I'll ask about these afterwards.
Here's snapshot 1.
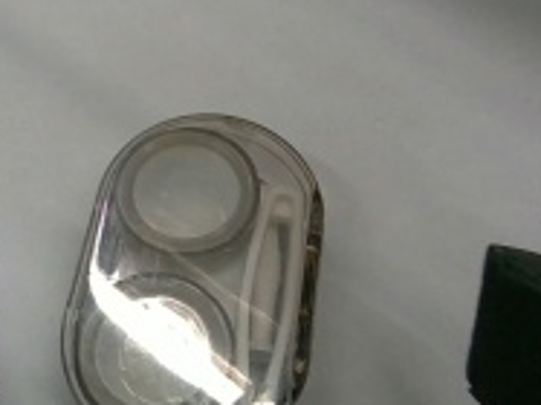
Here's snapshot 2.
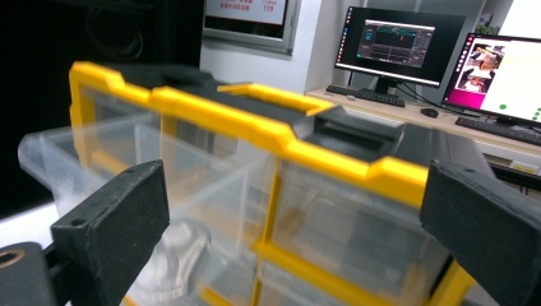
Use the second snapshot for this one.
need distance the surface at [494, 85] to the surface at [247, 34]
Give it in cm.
121.6

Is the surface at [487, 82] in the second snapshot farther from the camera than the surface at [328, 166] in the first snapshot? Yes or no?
Yes

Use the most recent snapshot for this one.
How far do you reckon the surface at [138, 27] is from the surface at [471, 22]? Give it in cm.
289.2

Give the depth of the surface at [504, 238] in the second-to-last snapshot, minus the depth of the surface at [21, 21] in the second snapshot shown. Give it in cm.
-89.3

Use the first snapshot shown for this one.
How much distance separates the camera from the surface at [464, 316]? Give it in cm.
12.5

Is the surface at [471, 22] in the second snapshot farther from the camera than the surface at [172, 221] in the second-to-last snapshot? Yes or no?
Yes

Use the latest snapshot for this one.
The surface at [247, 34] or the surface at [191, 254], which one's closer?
surface at [191, 254]

